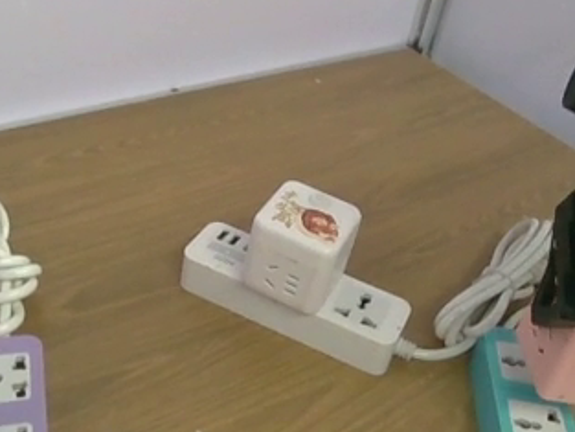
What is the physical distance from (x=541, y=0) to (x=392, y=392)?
559 millimetres

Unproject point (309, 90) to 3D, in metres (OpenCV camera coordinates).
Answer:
(0.024, -0.134, 0.784)

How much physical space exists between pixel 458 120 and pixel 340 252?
0.393 m

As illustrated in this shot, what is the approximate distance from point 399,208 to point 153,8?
0.983 ft

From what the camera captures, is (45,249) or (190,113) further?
(190,113)

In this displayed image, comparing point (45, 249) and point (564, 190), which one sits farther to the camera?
point (564, 190)

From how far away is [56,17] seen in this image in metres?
0.632

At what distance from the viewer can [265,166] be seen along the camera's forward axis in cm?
65.5

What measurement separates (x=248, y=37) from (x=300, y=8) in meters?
0.071

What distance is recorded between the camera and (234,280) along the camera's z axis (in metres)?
0.485

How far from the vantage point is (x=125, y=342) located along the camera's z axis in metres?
0.463

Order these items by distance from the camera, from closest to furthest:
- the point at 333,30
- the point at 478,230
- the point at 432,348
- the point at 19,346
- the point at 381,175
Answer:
the point at 19,346 < the point at 432,348 < the point at 478,230 < the point at 381,175 < the point at 333,30

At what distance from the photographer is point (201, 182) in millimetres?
618

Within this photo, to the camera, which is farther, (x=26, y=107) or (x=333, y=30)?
(x=333, y=30)

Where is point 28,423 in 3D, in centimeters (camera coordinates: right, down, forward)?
(-13.6, 10.9, 37.0)

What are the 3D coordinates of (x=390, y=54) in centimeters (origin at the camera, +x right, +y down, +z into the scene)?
(12.6, -19.7, 89.5)

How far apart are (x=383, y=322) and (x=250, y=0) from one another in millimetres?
423

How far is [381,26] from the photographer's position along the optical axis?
0.915 meters

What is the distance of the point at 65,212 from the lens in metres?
0.557

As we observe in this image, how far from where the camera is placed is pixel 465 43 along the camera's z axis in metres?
0.935

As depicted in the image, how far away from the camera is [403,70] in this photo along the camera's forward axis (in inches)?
34.11

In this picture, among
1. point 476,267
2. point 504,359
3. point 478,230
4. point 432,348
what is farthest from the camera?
point 478,230

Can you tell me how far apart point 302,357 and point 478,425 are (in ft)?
0.396
